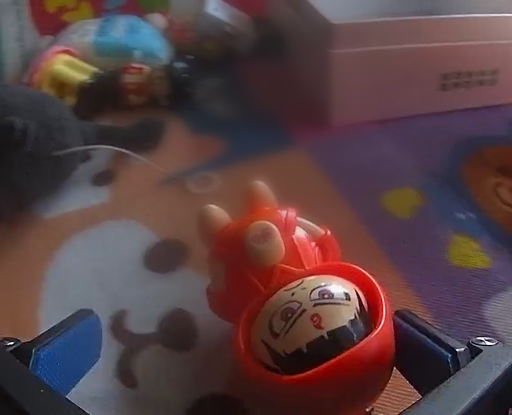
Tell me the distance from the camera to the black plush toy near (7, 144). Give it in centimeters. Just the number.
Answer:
21.2
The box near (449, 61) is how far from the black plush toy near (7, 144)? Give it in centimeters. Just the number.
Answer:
25.9
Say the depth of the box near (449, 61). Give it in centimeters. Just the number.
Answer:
26.5
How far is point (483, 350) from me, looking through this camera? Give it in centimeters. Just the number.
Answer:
9.3
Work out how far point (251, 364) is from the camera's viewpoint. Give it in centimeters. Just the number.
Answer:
12.1
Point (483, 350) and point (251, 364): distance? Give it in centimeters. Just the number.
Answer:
6.0
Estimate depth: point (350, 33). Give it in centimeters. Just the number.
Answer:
24.6
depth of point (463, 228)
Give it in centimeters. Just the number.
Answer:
21.1
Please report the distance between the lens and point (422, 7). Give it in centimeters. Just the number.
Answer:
43.3
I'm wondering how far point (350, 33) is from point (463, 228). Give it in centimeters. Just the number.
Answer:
12.2
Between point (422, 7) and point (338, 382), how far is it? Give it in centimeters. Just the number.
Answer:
43.5
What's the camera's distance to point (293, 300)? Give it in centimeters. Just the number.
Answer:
12.2
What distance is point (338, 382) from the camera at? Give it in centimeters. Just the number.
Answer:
11.1
